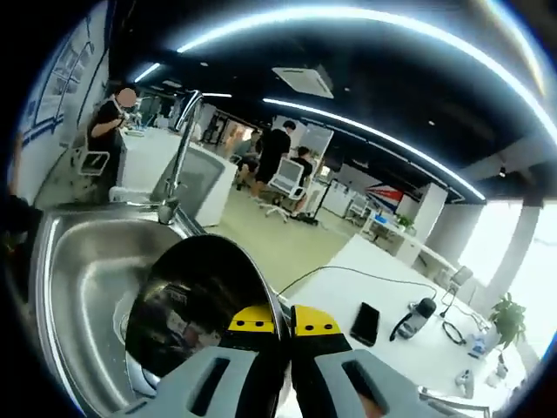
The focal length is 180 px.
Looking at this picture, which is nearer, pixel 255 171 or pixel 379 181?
pixel 255 171

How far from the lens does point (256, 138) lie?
383.7 centimetres

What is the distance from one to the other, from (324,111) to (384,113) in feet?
5.032

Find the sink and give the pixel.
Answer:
(78, 287)

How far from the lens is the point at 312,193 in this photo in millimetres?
3988

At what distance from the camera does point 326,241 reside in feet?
10.385

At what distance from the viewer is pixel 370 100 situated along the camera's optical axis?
2.589m

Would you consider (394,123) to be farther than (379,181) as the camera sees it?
No

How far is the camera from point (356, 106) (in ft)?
9.933

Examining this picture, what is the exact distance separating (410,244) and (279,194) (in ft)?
9.018

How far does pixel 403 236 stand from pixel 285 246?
235.2 cm

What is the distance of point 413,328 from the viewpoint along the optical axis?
0.374 metres

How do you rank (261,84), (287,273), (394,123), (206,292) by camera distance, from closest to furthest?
(206,292) → (287,273) → (394,123) → (261,84)

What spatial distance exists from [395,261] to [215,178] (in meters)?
1.172

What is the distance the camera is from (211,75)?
3520mm

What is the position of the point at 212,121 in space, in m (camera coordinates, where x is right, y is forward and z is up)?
(-2.236, 4.615, 2.745)

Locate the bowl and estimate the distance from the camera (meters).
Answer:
[204,305], 0.160 meters

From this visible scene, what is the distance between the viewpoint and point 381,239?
4006mm

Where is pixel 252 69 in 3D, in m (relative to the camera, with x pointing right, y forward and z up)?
(-0.750, 2.932, 3.055)
